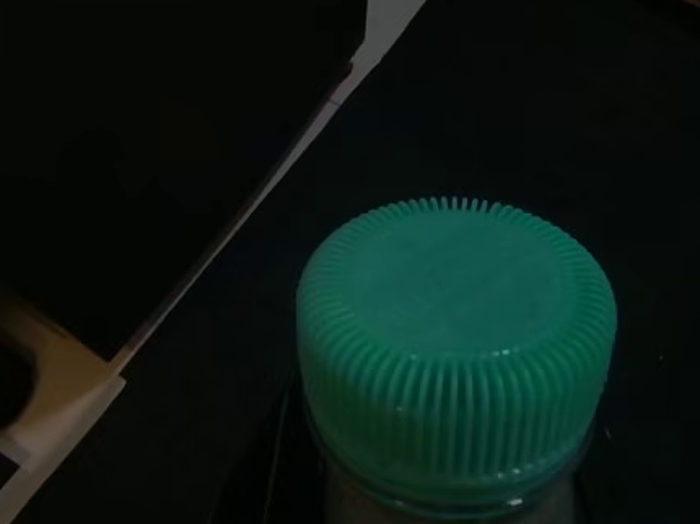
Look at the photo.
lens-to-green ribbed cap at column 456, row 319 distance: 7 cm
width of the green ribbed cap at column 456, row 319 in scene: 3 cm
